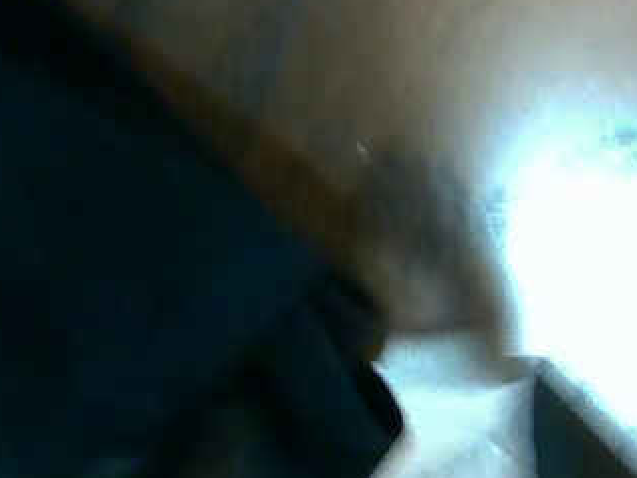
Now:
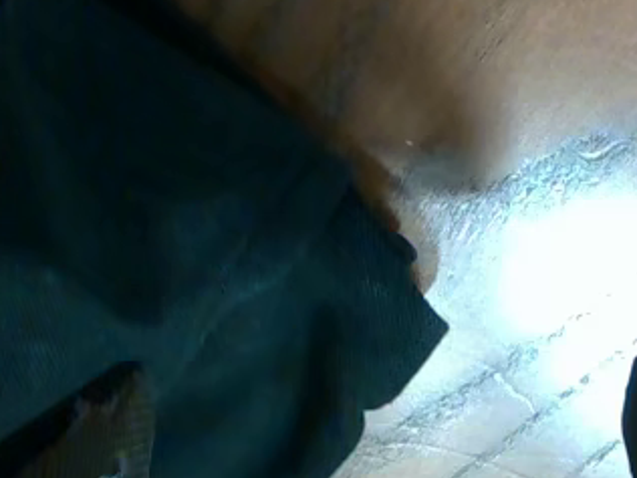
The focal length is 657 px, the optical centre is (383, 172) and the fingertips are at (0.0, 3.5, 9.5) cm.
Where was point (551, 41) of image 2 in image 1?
out of view
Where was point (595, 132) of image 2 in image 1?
[622, 124]
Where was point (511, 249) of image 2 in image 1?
[513, 284]
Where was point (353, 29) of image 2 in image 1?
out of view
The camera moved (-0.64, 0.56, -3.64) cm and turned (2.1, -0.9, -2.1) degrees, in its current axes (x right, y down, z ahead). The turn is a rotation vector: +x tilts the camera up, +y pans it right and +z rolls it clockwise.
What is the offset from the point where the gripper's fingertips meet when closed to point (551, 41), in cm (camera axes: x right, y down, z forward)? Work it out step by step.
Same point in image 1: out of view, so can't triangulate
Depth by eye ≈ 11.9 cm
Right of the camera = (x - centre x) * depth / focal length = (551 - 383) * 11.9 / 657 = 3.0 cm
Down from the camera = (y - centre y) * depth / focal length = (41 - 172) * 11.9 / 657 = -2.4 cm
From the fingertips = (right, down, depth) - fingertips = (3.0, -2.4, 11.9) - (0.0, 3.5, 9.5) = (3.0, -5.9, 2.4) cm
Between the fingers? no
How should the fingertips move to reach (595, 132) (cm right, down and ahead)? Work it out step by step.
Same point in image 1: (622, 124)
Lens distortion: small
Without the rotation = (622, 124) rotated by (-2.1, 0.9, 2.1) degrees = (634, 157)
Disparity in x = 634 - 595 = 39 px
Pixels from centre = 634 - 383 = 251 px
Depth = (focal length * move right - pixels from centre * move ahead) / disparity = (657 * (-0.64) - 251 * (-3.64)) / 39 = (-420.48 - (-913.64)) / 39 = 493.16 / 39 = 12.6 cm
Right of the camera = (x - centre x) * depth / focal length = (595 - 383) * 12.6 / 657 = 4.1 cm
Down from the camera = (y - centre y) * depth / focal length = (132 - 172) * 12.6 / 657 = -0.8 cm
From the fingertips = (right, down, depth) - fingertips = (4.1, -0.8, 12.6) - (0.0, 3.5, 9.5) = (4.1, -4.3, 3.1) cm
Between the fingers? no
